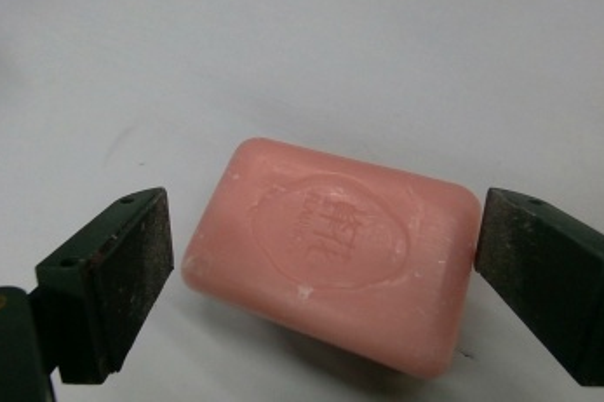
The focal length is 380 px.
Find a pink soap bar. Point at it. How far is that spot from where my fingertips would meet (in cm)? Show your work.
Where the fingertips would meet: pixel (321, 215), depth ≈ 11.2 cm
Pink soap bar: pixel (331, 246), depth ≈ 10.6 cm
Ahead = object depth − fingertip depth = 10.6 − 11.2 = -0.6 cm
Right of the fingertips ≈ 0.2 cm
Down from the fingertips ≈ 0.8 cm
Distance = √(ahead² + right² + down²) = √((-0.6)² + 0.2² + 0.8²) = 1.0 cm
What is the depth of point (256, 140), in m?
0.126
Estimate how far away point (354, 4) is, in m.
0.187
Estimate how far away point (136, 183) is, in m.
0.158
